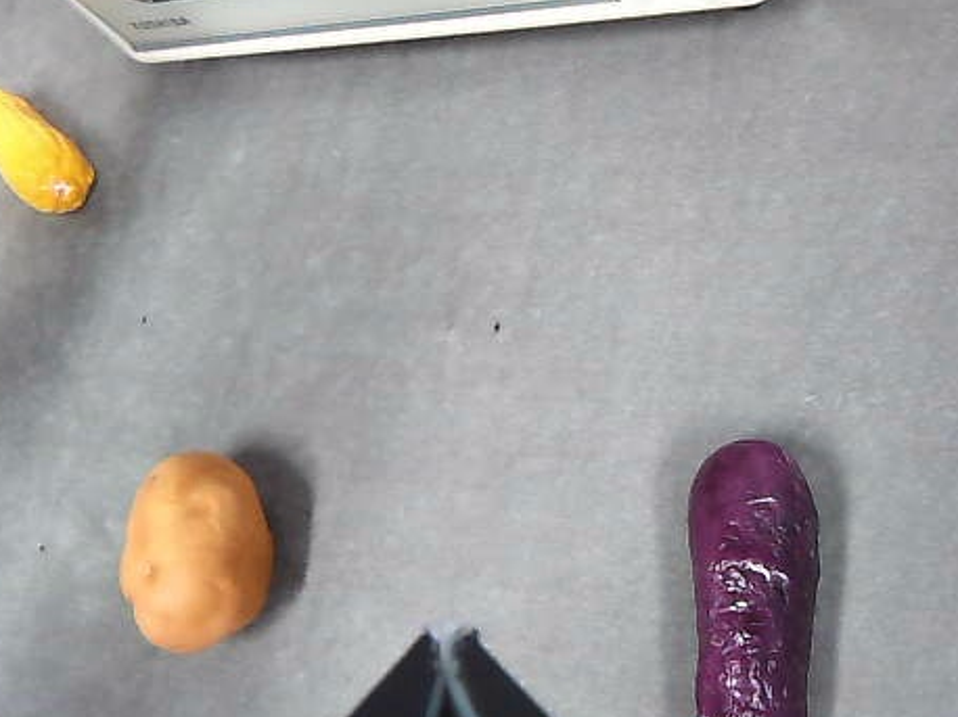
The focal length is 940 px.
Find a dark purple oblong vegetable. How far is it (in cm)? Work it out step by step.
Position in the image: (751, 636)
Edges: (697, 642), (810, 642)
Size in pixels = 810 - 697 = 113 px
True size: about 3.7 cm
Depth = focal length * true size / size in pixels = 940 * 3.7 / 113 = 30.8 cm
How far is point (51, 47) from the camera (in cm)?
63.3
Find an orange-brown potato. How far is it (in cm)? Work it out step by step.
Position in the image: (197, 552)
Edges: (197, 452), (197, 651)
Size in pixels = 651 - 452 = 199 px
True size: about 8.9 cm
Depth = focal length * true size / size in pixels = 940 * 8.9 / 199 = 42.0 cm
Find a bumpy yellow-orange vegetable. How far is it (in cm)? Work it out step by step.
Position in the image: (30, 149)
Edges: (2, 178), (50, 123)
Size in pixels = sqrt((50 - 2)^2 + (178 - 123)^2) = 73 px
True size: about 4.3 cm
Depth = focal length * true size / size in pixels = 940 * 4.3 / 73 = 55.4 cm
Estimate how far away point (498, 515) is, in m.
0.404
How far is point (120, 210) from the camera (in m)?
0.559
